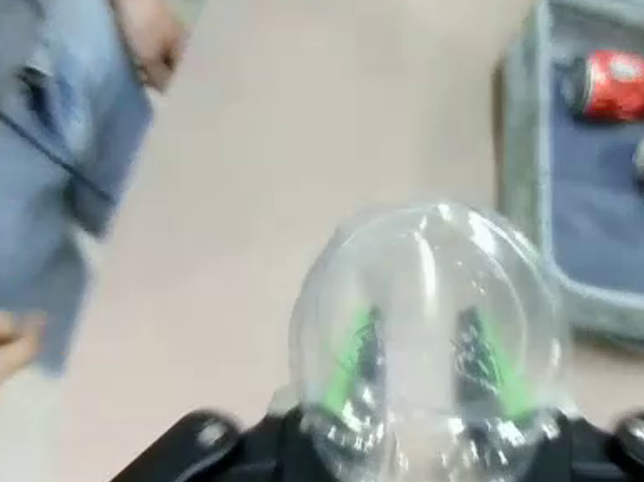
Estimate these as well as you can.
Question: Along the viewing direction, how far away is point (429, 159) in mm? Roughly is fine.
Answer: 446mm

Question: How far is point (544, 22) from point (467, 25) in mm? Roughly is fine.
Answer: 109mm

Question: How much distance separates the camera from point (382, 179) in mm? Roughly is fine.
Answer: 438mm

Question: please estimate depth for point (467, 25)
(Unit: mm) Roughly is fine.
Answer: 505mm

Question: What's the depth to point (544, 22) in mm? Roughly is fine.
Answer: 405mm

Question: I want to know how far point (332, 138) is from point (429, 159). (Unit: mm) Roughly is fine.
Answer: 75mm

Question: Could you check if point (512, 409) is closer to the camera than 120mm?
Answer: yes

